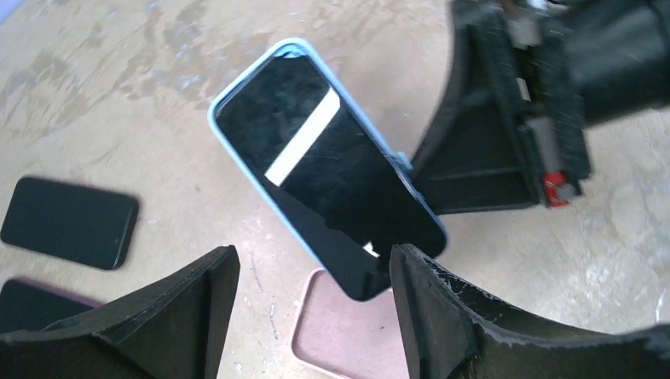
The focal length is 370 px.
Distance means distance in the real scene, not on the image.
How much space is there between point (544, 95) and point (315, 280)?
8.27 inches

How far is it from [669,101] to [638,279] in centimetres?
15.9

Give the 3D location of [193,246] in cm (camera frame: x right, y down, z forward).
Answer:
(-12.5, 5.0, 32.2)

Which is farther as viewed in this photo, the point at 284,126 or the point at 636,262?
the point at 636,262

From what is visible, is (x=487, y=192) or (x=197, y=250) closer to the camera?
(x=487, y=192)

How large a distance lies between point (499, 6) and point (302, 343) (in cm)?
25.7

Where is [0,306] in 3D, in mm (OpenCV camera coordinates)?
(-317, 111, 343)

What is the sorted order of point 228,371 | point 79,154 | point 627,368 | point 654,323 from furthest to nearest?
1. point 79,154
2. point 228,371
3. point 654,323
4. point 627,368

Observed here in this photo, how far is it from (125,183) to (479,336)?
1.187ft

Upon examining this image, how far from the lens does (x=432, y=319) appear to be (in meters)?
0.099

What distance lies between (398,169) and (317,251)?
0.226 ft

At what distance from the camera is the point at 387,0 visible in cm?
32.4

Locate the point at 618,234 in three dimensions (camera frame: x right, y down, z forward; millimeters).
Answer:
(200, 32, 256)

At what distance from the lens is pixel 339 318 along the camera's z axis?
0.283m

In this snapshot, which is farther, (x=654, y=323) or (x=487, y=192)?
(x=654, y=323)

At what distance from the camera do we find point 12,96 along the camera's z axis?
1.308ft

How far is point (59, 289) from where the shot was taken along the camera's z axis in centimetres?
34.2

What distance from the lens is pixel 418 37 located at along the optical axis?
1.024 feet

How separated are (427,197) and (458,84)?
69 mm

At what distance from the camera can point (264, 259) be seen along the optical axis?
0.306 metres

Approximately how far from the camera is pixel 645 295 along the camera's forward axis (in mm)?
246

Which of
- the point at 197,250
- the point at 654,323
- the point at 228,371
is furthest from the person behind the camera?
the point at 197,250

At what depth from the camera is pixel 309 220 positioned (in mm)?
218
